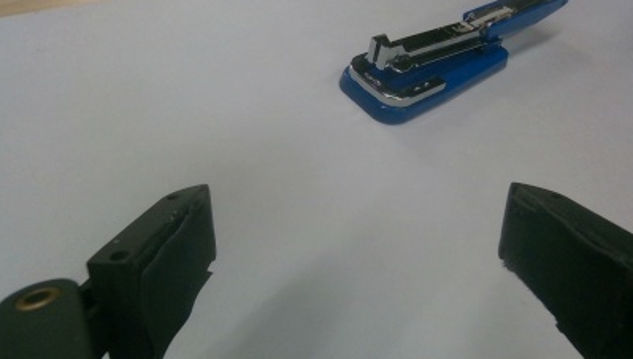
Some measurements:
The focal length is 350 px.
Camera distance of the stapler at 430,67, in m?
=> 0.231
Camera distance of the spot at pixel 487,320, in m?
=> 0.143
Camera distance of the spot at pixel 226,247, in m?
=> 0.157
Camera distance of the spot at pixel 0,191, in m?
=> 0.168
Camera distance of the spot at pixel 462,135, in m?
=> 0.213
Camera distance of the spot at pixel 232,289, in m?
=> 0.145
